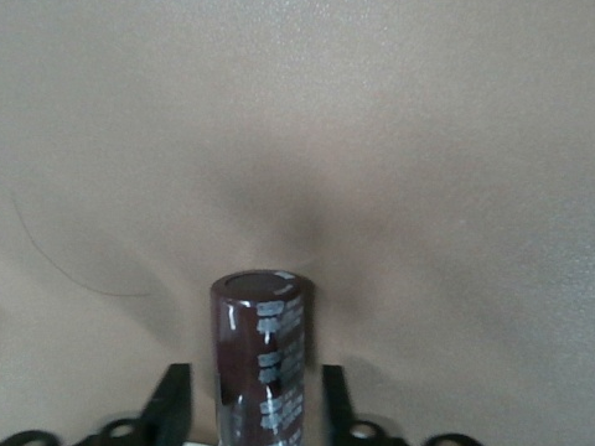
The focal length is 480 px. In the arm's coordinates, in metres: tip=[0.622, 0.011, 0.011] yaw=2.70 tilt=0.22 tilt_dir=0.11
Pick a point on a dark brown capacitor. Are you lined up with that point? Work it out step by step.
Dark brown capacitor: pixel (263, 357)
Spot straight below the gripper: (253, 407)
Offset right in the picture ≈ 0.007 m
Offset up in the picture ≈ 0.025 m
Picture right, in the arm's axes = (cos(yaw), sin(yaw)) = (cos(2.70), sin(2.70)) = (-0.904, 0.427)
Picture up, in the arm's axes = (-sin(yaw), cos(yaw)) = (-0.427, -0.904)
Move = offset right × picture right + offset up × picture up = 0.007 × (-0.904, 0.427) + 0.025 × (-0.427, -0.904) = (-0.017, -0.020) m
Target = tip + move = (0.622, 0.011) + (-0.017, -0.020) = (0.605, -0.009) m
Distance to move = √((-0.017)² + (-0.020)²) = 0.026 m
Lined up (within 0.02 m)? 0.026 ≥ 0.02, so no
